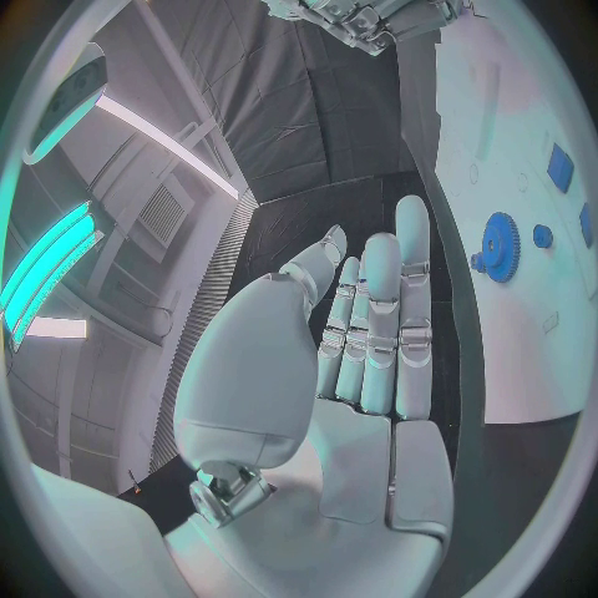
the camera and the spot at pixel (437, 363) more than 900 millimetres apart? no
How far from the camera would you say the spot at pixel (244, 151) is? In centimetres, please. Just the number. 115.4
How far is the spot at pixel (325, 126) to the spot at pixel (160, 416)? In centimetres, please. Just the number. 222.3
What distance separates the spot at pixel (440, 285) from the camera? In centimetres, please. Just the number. 68.8
